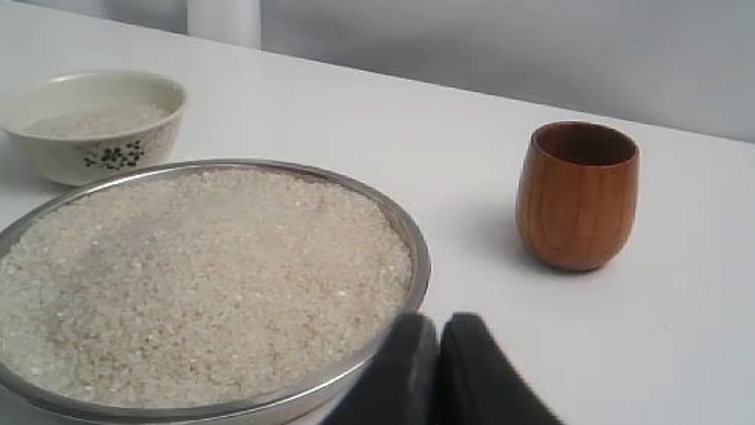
**Question:** Work out how long the wooden cup located at x=576, y=195 is. Use mm. Roughly is fine.
**Answer:** 97

**Question:** Width across the wooden cup located at x=576, y=195, please. Use mm. Roughly is fine.
**Answer:** 68

**Question:** how far away is the wooden cup located at x=576, y=195 from the camera in this shot
Use mm. Roughly is fine.
**Answer:** 436

